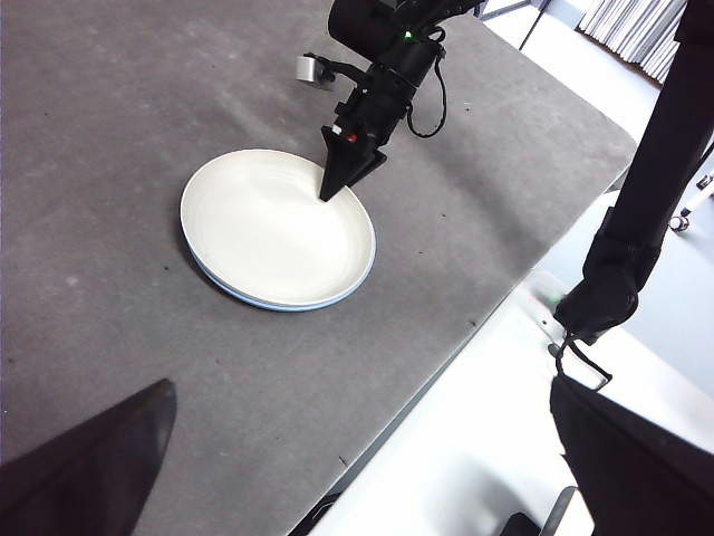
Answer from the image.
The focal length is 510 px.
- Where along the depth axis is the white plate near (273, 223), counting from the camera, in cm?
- 55.8 cm
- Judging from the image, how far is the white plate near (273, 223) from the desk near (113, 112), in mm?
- 234 mm
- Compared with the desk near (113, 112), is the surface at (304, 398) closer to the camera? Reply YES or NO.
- YES
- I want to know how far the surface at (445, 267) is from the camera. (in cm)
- 61.2 cm
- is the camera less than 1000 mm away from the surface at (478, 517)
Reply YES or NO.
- YES
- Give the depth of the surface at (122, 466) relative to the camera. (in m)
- 0.099 m
